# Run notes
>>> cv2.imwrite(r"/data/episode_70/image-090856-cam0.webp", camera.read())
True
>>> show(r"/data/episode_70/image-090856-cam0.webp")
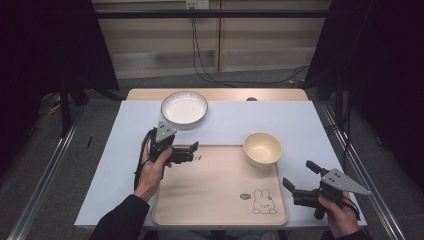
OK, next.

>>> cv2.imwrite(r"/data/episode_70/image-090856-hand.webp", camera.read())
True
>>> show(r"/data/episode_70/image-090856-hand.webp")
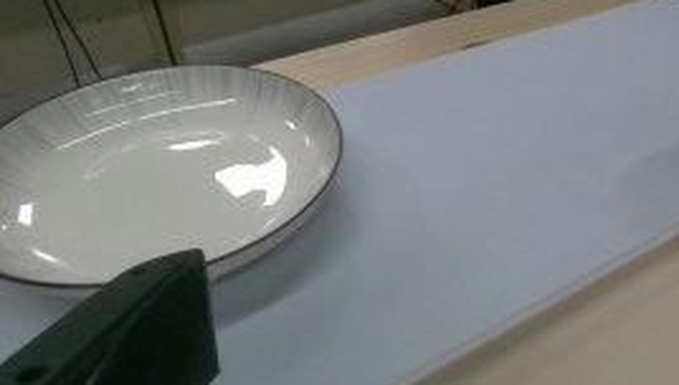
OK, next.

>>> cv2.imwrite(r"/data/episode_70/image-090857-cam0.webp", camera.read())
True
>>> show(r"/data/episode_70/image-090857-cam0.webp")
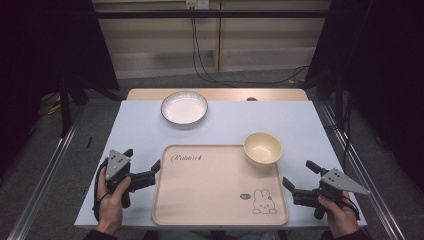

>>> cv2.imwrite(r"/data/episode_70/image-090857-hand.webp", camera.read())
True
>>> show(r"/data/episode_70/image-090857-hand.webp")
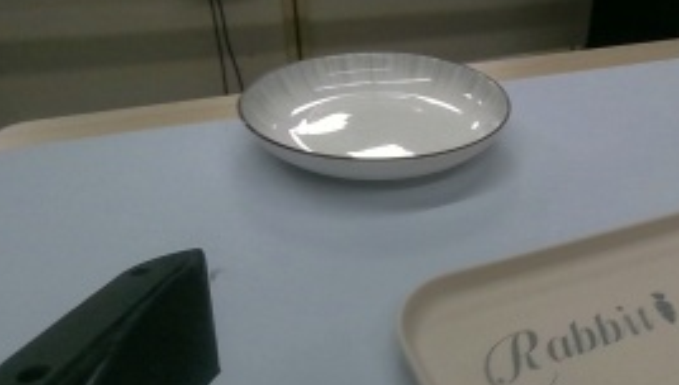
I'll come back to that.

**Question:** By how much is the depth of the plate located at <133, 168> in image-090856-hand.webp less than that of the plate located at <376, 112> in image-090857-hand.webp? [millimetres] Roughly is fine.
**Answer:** 98 millimeters

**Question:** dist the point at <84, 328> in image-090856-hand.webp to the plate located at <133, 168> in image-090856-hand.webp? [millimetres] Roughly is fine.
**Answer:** 265 millimeters

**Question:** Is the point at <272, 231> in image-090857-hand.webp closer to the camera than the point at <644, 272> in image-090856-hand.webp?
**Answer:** No

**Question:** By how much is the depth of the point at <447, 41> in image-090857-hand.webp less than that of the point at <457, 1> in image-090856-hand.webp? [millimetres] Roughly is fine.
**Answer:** 308 millimeters

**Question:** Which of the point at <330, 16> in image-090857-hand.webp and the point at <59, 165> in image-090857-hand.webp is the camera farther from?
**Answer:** The point at <330, 16> in image-090857-hand.webp

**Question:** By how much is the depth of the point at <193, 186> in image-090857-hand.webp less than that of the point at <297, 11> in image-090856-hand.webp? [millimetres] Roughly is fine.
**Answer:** 1170 millimeters

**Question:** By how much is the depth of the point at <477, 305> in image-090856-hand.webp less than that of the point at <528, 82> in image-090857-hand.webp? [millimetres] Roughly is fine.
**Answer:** 239 millimeters

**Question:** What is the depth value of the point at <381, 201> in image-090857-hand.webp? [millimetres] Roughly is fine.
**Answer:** 329 millimeters

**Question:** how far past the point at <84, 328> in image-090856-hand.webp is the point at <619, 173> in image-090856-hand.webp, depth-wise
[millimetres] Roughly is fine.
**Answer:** 227 millimeters

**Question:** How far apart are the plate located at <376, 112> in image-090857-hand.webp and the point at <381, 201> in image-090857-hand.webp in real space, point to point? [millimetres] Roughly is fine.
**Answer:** 110 millimeters

